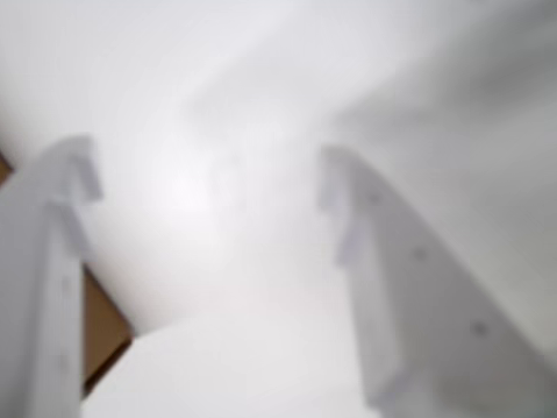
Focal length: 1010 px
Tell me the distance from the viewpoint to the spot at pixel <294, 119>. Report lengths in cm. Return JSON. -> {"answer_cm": 15.8}
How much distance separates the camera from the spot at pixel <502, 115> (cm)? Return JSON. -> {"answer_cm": 14.1}
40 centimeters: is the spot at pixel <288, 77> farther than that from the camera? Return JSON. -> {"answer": false}
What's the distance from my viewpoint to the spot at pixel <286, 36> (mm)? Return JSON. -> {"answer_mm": 150}
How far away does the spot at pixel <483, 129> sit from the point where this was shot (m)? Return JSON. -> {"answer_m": 0.144}
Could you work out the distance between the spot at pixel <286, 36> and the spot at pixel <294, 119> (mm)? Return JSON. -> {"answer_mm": 14}
